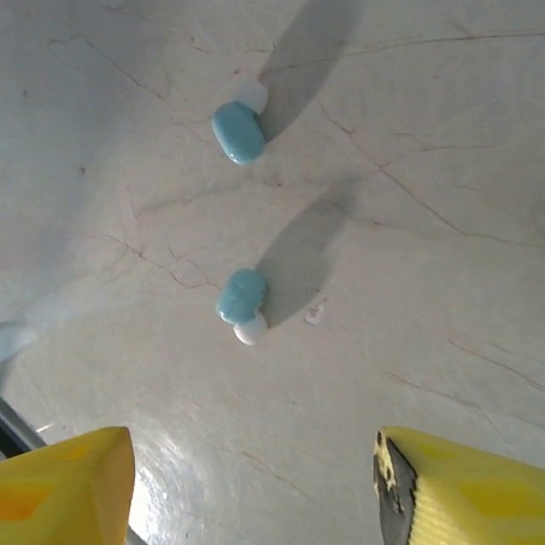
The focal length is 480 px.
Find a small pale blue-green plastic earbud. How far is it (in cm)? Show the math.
Location: (235, 119)
Endpoints: (212, 119), (258, 123)
Size in pixels = √((258 − 212)² + (123 − 119)²) = 46 px
Real size ≈ 1.5 cm
Distance from the camera = focal length × real size / size in pixels = 480 × 1.5 / 46 = 15.7 cm
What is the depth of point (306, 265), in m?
0.163
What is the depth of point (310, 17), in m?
0.147
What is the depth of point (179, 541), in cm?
23.0
